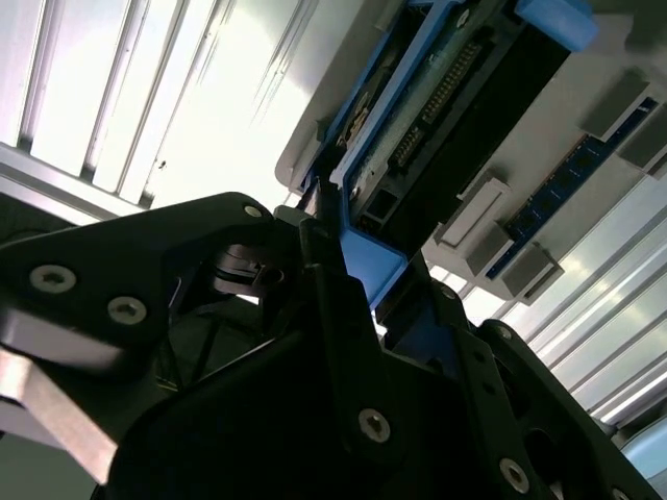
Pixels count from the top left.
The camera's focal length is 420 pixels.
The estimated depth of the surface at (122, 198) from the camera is 28.2 centimeters.
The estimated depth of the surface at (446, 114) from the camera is 10.4 centimeters.
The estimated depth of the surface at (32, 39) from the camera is 23.1 centimeters.
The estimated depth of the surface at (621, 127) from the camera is 23.1 centimeters.
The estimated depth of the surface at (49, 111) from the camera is 25.2 centimeters.
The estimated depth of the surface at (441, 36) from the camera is 11.7 centimeters.
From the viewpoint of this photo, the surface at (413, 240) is 11.8 centimeters away.
